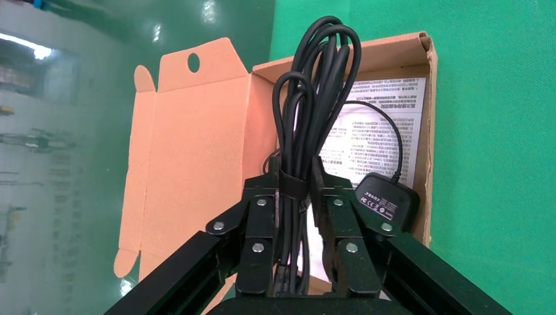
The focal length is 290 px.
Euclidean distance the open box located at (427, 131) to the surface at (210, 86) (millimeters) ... 243
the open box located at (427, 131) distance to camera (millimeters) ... 215
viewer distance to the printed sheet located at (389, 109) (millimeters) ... 253
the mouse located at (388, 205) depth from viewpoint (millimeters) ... 229
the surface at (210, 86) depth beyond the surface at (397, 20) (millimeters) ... 89
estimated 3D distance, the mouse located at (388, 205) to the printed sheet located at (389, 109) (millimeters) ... 85
